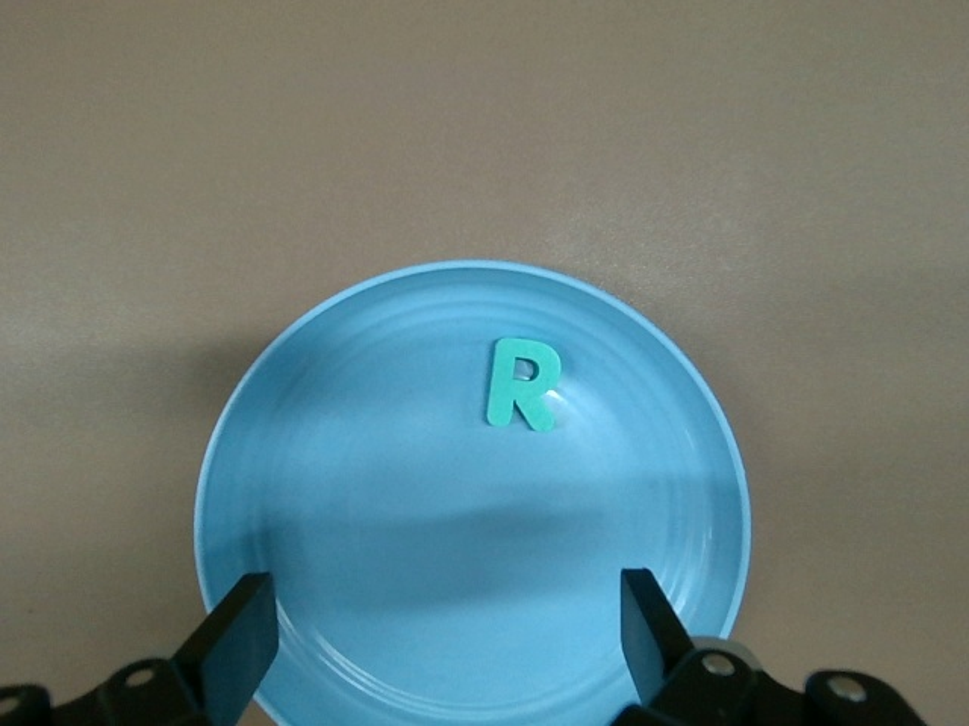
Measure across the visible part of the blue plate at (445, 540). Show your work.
True span ≈ 19.2 cm
Opposite edges: (199, 493), (747, 493)
Apparent span = 747 − 199 = 548 px
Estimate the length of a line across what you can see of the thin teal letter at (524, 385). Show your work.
True span ≈ 2.7 cm
Opposite edges: (521, 414), (530, 340)
Apparent span = √((530 − 521)² + (414 − 340)²) = 75 px
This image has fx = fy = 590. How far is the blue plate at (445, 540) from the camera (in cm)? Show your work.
Distance = focal length × true span ÷ apparent span = 590 × 19.2 ÷ 548 = 20.7 cm
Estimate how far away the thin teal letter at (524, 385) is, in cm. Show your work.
Distance = focal length × true span ÷ apparent span = 590 × 2.7 ÷ 75 = 21.2 cm
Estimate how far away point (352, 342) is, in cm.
21.5
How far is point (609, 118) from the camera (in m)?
0.221
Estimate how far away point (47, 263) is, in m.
0.222
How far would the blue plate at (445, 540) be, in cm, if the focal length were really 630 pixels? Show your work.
Distance = focal length × true span ÷ apparent span = 630 × 19.2 ÷ 548 = 22.1 cm
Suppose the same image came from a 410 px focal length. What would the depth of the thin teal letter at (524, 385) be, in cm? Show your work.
Distance = focal length × true span ÷ apparent span = 410 × 2.7 ÷ 75 = 14.8 cm
